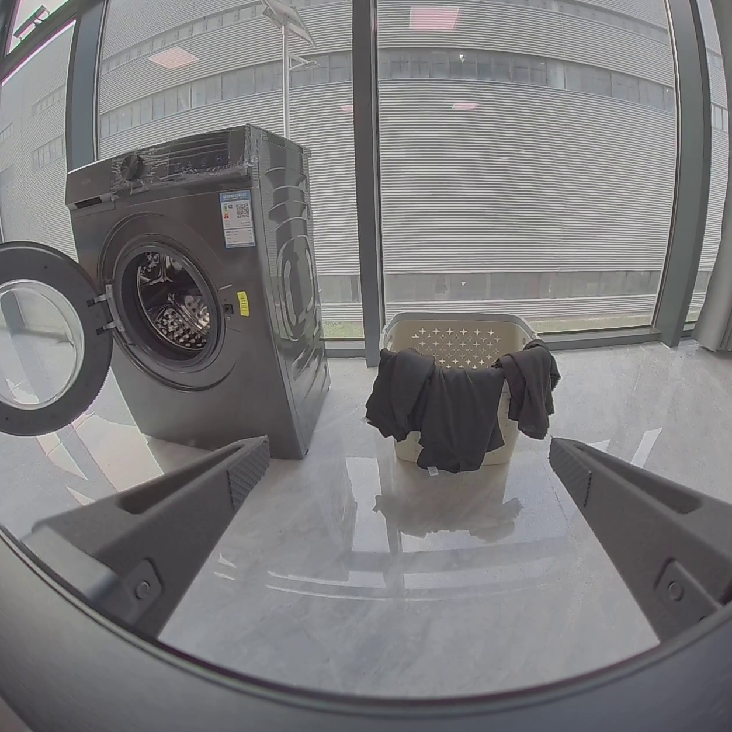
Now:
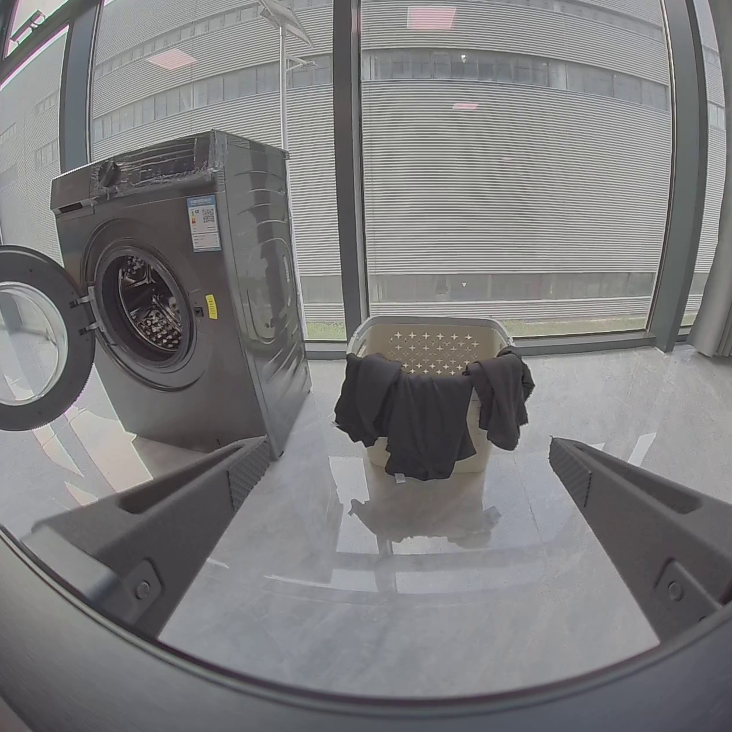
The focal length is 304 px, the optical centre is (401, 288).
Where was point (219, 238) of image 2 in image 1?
[253, 234]
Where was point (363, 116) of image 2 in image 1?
[378, 114]
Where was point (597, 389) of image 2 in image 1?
[608, 383]
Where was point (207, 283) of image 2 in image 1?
[238, 279]
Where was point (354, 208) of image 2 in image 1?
[373, 205]
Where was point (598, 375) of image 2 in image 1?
[608, 369]
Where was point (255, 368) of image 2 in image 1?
[284, 366]
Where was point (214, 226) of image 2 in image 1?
[248, 222]
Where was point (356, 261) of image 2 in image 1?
[375, 259]
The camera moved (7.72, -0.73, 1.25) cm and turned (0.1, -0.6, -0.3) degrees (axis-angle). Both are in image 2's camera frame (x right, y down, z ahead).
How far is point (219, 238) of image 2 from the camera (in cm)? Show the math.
Same point in image 1: (253, 234)
Lens distortion: too large to triangulate
Depth ≈ 53.6 cm
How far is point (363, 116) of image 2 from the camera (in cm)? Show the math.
Same point in image 1: (378, 114)
Lens distortion: too large to triangulate
Depth ≈ 104.9 cm
